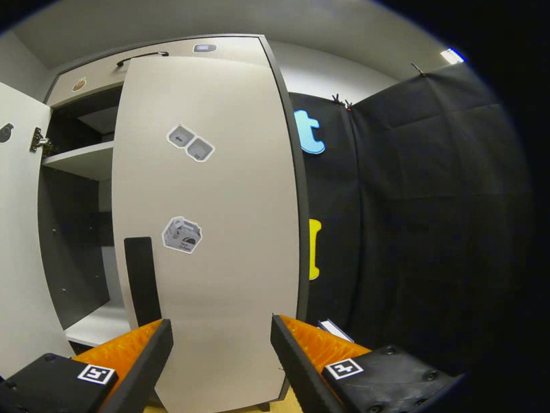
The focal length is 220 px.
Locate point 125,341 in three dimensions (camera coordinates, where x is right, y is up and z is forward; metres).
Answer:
(-0.079, -0.089, 0.077)

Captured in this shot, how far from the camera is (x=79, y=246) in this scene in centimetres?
36.9

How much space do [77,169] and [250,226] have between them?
449 mm

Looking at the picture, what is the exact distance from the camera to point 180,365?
25.0cm

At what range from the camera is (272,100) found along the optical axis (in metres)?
0.332

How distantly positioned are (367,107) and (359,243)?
33.93 inches

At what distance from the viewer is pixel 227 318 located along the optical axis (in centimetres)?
28.0

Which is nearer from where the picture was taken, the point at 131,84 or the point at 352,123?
the point at 131,84

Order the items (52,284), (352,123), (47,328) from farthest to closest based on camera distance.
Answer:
(352,123)
(52,284)
(47,328)

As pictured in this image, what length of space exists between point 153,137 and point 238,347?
1.340 ft

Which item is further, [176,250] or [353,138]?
[353,138]

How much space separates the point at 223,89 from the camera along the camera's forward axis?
0.311 metres

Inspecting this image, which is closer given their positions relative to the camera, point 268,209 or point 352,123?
point 268,209

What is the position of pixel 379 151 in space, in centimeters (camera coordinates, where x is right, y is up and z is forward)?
(57.4, 32.8, 102.8)

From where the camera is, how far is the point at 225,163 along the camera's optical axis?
11.71 inches

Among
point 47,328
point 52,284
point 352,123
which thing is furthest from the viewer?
point 352,123

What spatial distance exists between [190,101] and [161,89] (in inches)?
2.60

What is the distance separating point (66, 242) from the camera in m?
0.319

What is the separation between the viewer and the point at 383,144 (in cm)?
99.7

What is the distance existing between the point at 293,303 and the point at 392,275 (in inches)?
34.47

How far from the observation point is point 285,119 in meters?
0.336

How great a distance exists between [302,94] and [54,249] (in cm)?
137.6

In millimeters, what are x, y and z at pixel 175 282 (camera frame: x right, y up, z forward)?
(-136, -123, 261)
